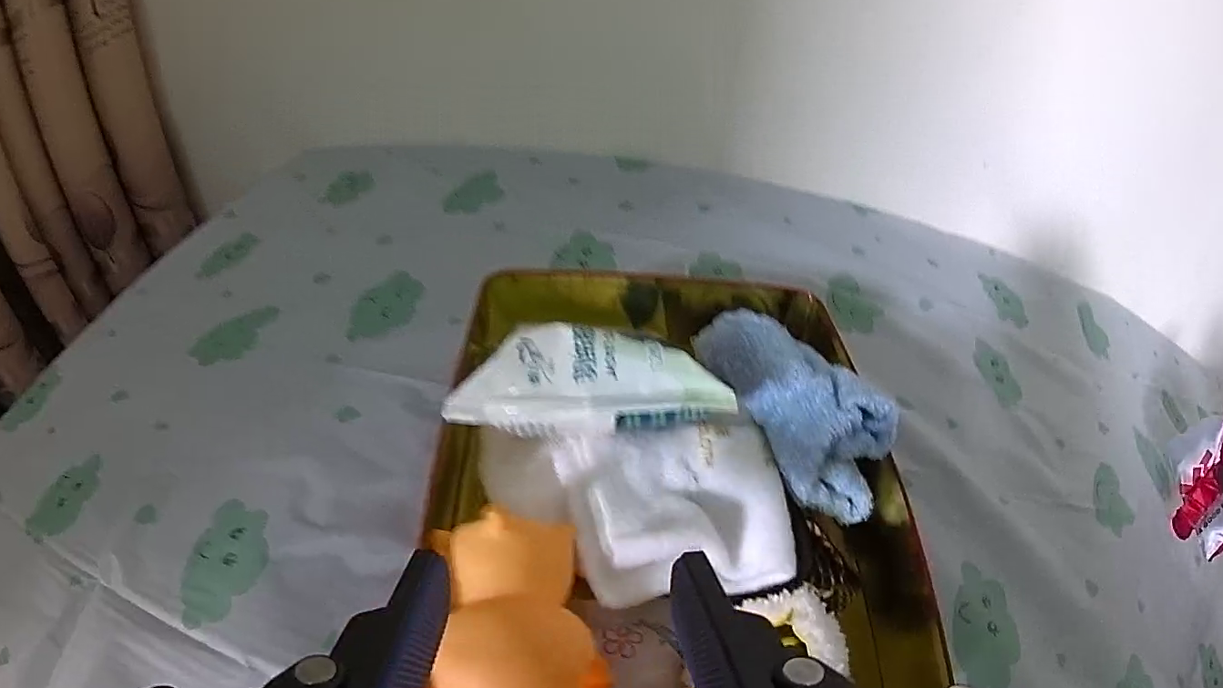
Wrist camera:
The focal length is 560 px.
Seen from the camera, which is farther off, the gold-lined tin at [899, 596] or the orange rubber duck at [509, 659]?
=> The gold-lined tin is the more distant one.
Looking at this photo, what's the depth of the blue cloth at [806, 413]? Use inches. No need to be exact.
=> I'd estimate 7 inches.
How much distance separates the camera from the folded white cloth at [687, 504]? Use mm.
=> 187 millimeters or so.
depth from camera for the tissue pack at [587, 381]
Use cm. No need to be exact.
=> That's 19 centimeters.
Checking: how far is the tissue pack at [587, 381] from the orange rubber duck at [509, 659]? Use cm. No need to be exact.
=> Roughly 9 centimeters in a straight line.
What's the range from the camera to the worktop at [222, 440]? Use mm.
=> It's roughly 259 millimeters from the lens.
